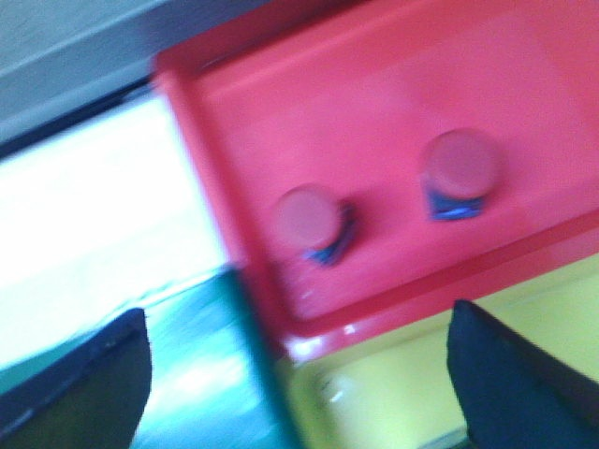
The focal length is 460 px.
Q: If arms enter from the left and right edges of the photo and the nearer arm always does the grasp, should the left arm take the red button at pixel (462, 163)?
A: No
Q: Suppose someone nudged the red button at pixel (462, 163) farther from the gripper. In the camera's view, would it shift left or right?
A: Right
